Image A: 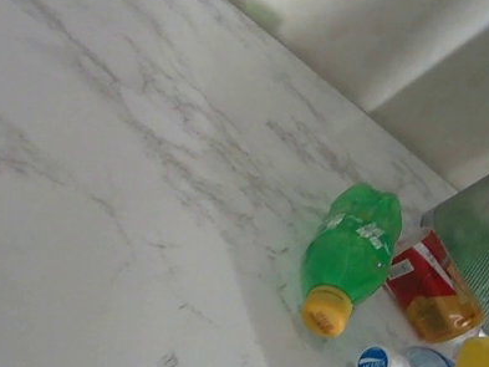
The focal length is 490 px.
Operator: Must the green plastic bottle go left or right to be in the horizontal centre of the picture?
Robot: left
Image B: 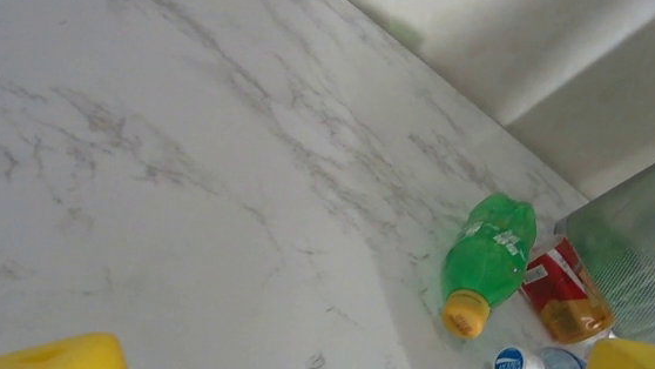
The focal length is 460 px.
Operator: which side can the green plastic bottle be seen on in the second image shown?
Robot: right
